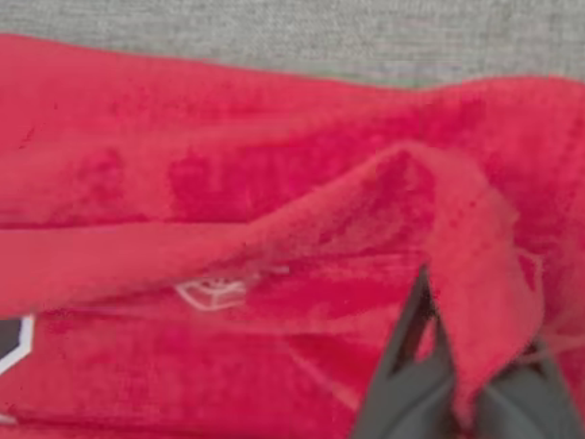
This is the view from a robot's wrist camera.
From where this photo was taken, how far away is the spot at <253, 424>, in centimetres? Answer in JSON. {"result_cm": 14.3}
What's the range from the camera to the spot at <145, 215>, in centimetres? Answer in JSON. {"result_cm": 15.9}
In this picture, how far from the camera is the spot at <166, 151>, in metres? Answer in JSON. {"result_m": 0.153}
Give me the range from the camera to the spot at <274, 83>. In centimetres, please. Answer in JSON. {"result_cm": 15.2}
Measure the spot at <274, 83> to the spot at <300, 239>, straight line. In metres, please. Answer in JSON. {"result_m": 0.039}
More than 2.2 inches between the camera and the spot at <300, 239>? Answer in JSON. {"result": true}
